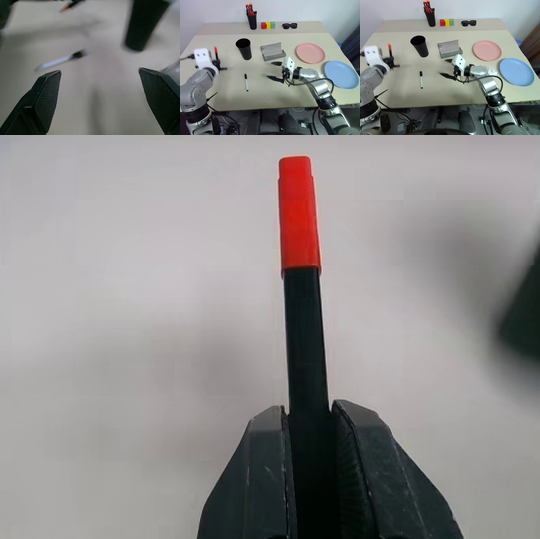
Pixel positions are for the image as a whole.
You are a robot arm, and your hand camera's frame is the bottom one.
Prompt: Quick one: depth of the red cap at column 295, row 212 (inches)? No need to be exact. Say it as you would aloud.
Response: Four inches

